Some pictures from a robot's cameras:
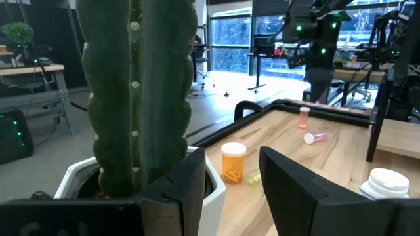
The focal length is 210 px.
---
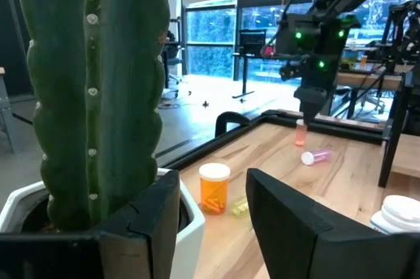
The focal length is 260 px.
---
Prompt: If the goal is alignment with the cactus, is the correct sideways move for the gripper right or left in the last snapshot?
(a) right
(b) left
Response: (b)

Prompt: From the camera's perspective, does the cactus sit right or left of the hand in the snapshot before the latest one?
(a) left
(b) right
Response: (a)

